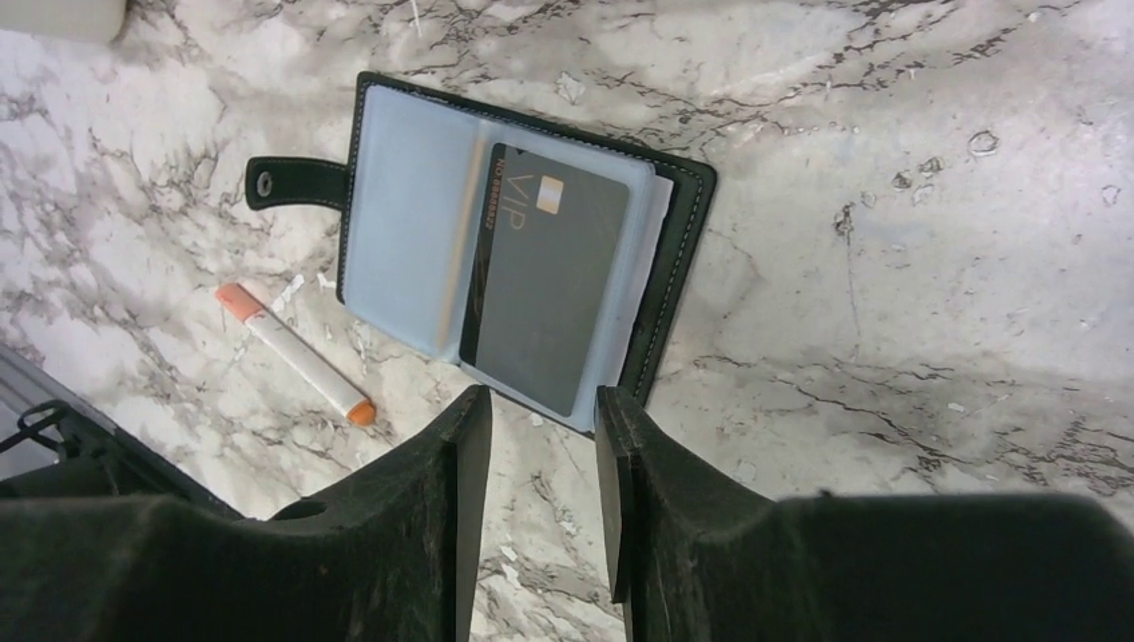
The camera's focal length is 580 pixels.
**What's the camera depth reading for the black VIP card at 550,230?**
19.3 cm

